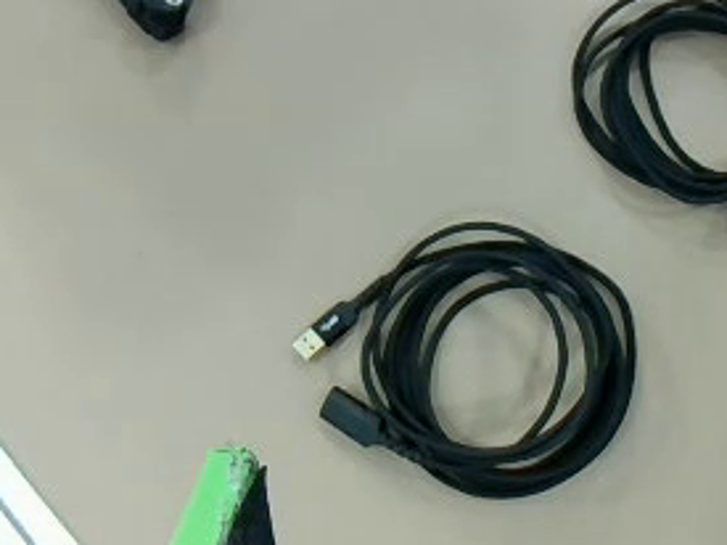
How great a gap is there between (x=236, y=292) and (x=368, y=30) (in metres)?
0.16

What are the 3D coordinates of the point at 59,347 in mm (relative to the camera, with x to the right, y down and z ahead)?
(-163, 41, 496)

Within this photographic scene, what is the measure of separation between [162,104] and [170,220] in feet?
0.22

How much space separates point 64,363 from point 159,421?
0.204ft

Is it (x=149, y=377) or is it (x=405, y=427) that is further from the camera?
(x=149, y=377)

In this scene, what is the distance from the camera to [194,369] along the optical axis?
48.7 centimetres

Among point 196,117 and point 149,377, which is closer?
point 149,377

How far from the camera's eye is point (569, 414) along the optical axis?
45.5 centimetres

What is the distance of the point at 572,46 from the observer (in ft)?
1.67

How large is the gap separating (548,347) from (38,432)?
0.27 meters

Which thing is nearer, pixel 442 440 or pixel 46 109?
pixel 442 440

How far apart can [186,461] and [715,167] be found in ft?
1.04

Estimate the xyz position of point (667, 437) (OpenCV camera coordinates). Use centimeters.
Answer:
(15.0, 8.4, 45.5)

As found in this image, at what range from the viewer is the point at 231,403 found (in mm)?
481

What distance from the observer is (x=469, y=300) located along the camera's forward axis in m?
0.48

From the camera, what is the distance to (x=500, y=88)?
0.51 m

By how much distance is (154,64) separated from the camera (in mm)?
530

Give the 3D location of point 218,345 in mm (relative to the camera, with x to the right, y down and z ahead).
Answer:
(-75, 37, 488)

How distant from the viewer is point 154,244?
50.4 cm

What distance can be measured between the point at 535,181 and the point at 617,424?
134 millimetres

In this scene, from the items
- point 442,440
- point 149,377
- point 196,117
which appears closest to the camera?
point 442,440

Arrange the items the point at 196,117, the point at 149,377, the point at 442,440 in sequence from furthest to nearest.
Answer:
1. the point at 196,117
2. the point at 149,377
3. the point at 442,440

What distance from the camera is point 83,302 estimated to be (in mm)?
500
